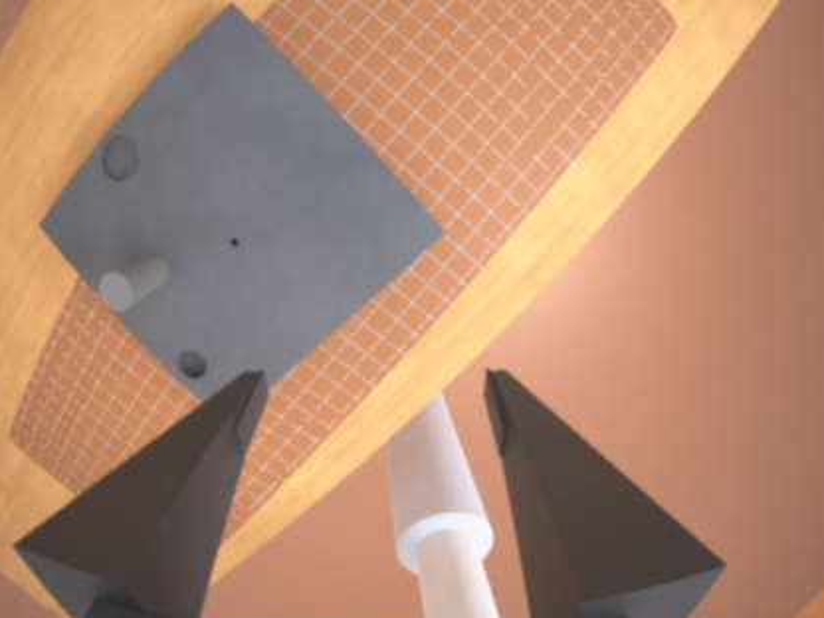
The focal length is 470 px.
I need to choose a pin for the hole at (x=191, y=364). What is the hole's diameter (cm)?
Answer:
About 2.3cm
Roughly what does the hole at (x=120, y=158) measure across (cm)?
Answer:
About 3.2cm
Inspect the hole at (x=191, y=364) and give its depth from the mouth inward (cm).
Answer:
About 1.3cm
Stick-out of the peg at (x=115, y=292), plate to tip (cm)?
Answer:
About 5.8cm
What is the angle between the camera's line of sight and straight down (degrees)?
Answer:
About 19°
